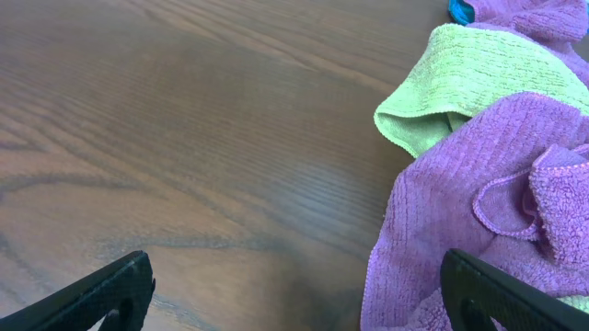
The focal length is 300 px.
(1) Is the separation between the purple cloth at (490, 196) and the tool tip below 10 centimeters? Format: JSON
Solution: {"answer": false}
(2) Give me the in-plane correction for aiming the gripper at the green cloth at (479, 64). (Unit: cm) Format: JSON Use signs: + is left and down.
Solution: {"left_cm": -14.5, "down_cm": -4.6}
(3) How far ahead of your fingertips is the green cloth at (479, 64), counting only the way the gripper faces, in cm? Format: JSON
Solution: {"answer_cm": 17.0}
